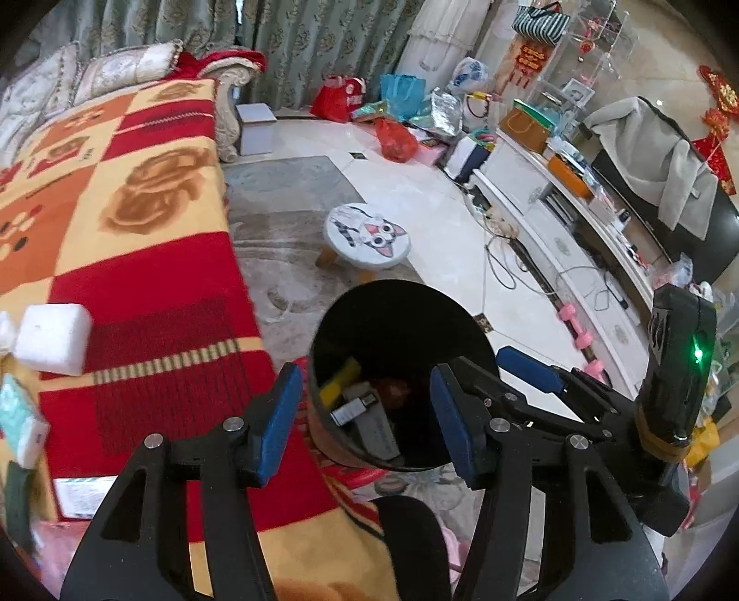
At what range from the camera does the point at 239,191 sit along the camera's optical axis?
1030 millimetres

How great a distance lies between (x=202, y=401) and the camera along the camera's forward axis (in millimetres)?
176

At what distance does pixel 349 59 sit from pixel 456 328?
7.333 ft

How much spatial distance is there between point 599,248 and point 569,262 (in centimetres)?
20.5

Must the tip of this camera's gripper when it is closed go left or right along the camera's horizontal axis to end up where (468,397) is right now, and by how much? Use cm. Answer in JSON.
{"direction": "right", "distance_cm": 3.7}

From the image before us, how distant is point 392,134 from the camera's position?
1.491 metres

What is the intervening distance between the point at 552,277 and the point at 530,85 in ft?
4.155

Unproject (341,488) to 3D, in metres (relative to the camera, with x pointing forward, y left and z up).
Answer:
(0.215, 0.022, -0.165)

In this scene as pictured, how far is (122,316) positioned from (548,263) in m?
1.599

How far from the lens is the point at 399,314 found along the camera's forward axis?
0.348m

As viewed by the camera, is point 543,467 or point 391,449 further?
point 391,449

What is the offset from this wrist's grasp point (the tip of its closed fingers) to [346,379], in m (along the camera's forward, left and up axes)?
(0.286, 0.029, -0.080)

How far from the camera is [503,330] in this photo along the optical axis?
1023mm

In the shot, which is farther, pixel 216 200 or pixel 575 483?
pixel 216 200

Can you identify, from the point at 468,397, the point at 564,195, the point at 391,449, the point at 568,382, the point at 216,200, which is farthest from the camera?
the point at 564,195

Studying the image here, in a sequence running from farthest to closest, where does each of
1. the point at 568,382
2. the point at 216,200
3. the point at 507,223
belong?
the point at 507,223 → the point at 216,200 → the point at 568,382

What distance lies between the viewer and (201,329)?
20.6cm

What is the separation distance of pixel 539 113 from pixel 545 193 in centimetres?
46.2

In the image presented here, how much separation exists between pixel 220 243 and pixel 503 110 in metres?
1.951

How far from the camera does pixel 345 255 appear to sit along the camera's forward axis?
76.8 cm

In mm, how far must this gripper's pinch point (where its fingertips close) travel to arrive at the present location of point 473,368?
68

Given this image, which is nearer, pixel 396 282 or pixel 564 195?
pixel 396 282

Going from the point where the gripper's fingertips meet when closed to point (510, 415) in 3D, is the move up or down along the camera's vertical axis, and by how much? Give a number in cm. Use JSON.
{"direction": "down", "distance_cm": 2.1}

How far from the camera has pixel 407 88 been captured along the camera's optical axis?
1.565 metres

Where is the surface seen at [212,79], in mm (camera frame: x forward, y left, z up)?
(611, 502, 727)

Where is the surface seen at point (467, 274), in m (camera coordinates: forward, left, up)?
(1.141, -0.424, 0.117)

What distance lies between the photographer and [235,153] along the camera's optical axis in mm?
1141
